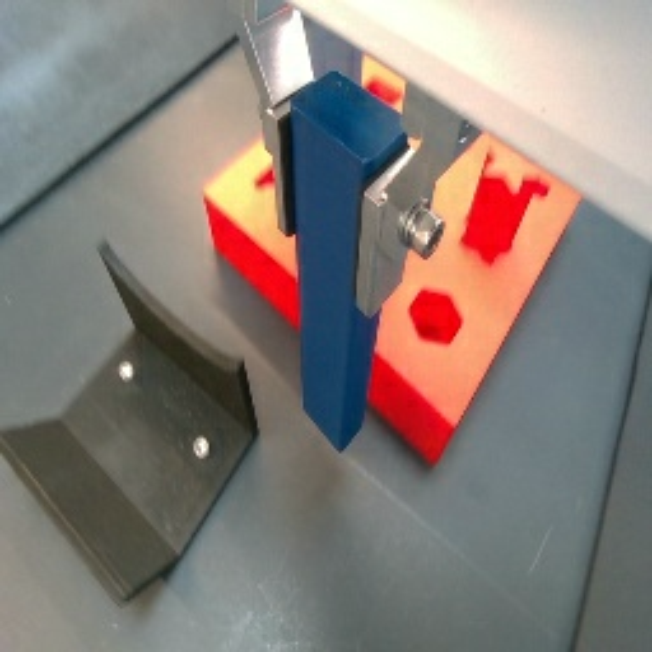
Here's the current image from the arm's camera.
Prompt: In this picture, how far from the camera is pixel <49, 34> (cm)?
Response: ~38.6 centimetres

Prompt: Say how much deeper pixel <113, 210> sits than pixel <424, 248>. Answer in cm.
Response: ~26.2 centimetres

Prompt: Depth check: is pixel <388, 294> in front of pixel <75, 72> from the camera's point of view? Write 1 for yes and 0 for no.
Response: 1

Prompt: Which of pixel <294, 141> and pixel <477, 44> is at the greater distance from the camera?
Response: pixel <294, 141>

